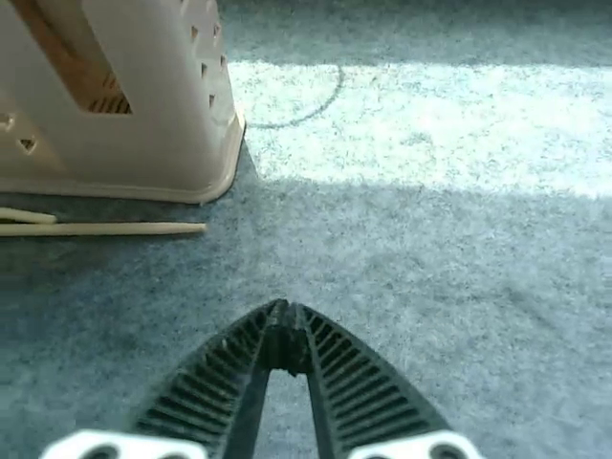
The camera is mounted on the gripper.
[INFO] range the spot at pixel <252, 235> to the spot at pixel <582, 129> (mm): 198
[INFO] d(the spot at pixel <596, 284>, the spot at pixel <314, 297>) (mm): 129
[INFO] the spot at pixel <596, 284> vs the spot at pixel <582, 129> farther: spot at pixel <582, 129>
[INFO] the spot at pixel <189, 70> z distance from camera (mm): 161
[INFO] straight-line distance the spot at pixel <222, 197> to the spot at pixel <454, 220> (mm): 117
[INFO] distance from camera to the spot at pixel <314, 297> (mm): 191
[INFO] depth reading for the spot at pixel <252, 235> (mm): 207
